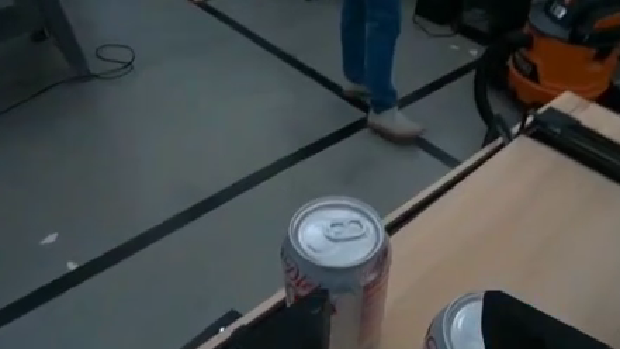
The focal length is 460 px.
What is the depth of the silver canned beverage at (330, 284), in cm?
26.9
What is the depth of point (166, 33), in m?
2.662
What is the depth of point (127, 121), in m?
2.092
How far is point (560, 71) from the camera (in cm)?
213.4
